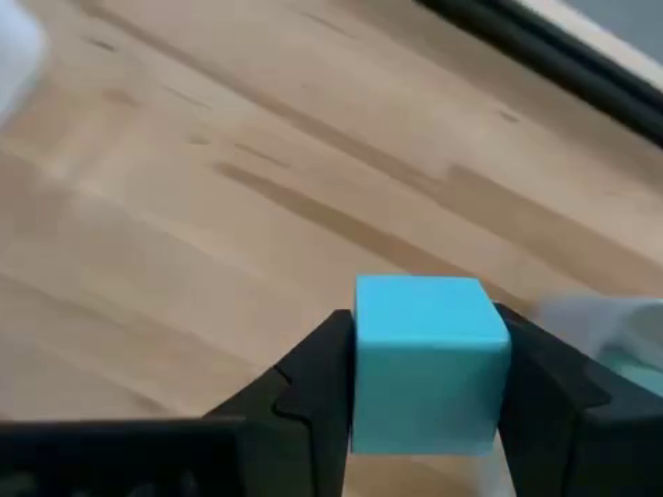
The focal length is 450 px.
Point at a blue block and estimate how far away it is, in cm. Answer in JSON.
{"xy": [433, 356], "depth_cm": 8.5}
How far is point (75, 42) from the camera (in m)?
0.244
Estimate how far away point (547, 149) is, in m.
0.274
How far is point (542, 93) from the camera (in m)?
0.271
